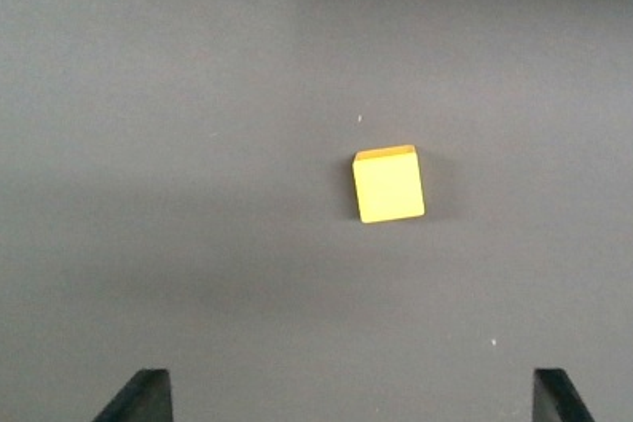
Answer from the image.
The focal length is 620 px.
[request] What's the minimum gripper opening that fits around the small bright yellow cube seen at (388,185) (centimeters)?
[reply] 5.2 cm
